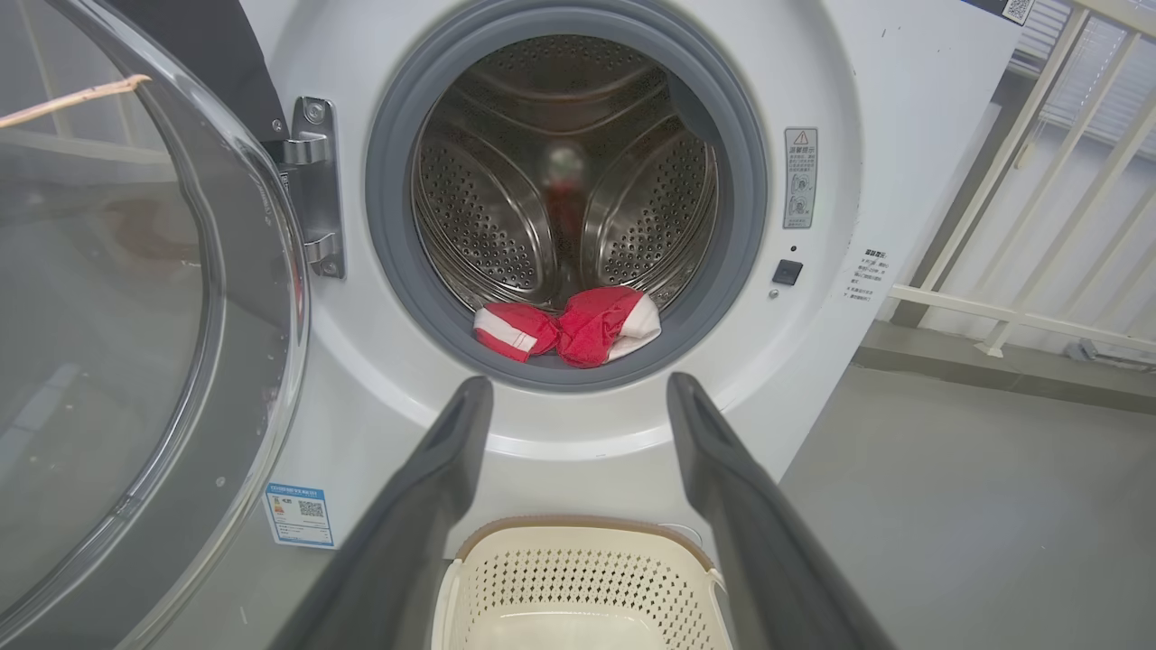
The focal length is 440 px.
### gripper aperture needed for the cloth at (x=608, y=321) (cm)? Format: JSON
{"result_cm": 11.2}

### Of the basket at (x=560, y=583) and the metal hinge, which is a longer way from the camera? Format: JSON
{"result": "basket"}

